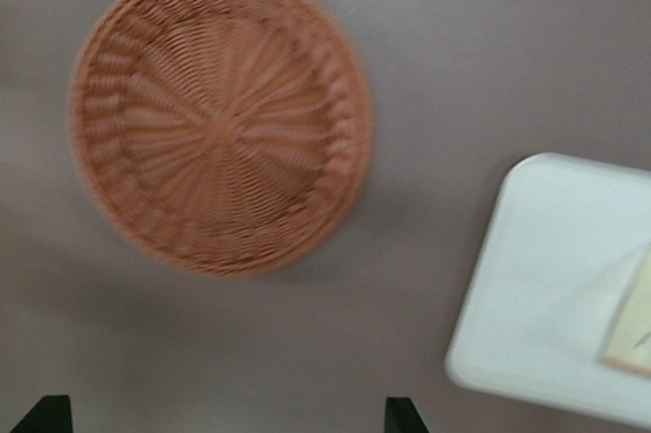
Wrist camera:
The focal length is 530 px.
**how far do I still have to push forward to be even with the reddish-brown wicker basket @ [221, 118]**
0.404 metres

**Is the reddish-brown wicker basket leftward or rightward of the gripper?**
left

**From the hand camera, give the reddish-brown wicker basket's vertical offset from the gripper centerline.**
0.106 metres up

